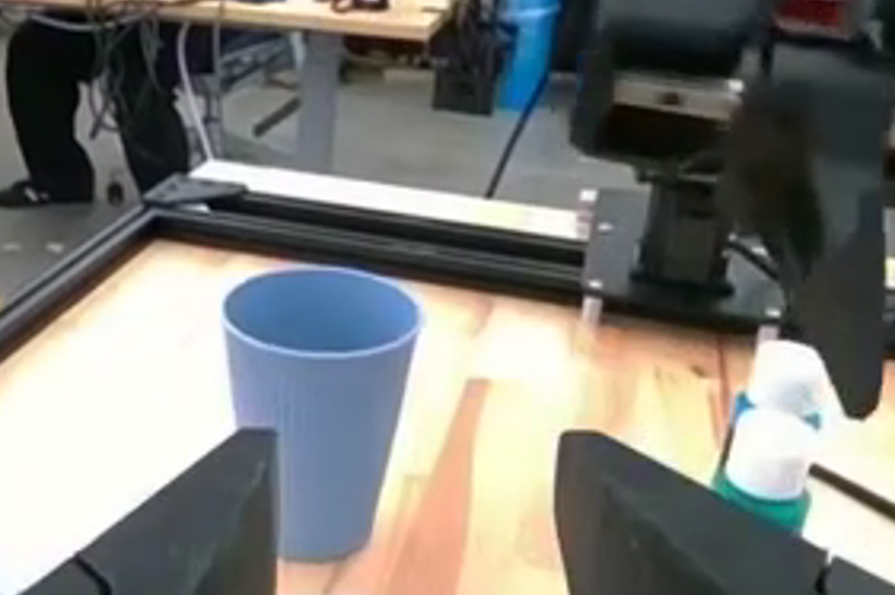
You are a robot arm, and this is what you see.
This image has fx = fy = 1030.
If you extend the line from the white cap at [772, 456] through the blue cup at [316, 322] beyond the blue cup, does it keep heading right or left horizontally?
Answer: Left.
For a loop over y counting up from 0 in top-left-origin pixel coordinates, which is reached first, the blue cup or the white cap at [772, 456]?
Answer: The blue cup.
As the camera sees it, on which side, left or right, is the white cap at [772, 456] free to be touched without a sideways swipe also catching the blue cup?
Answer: Right.
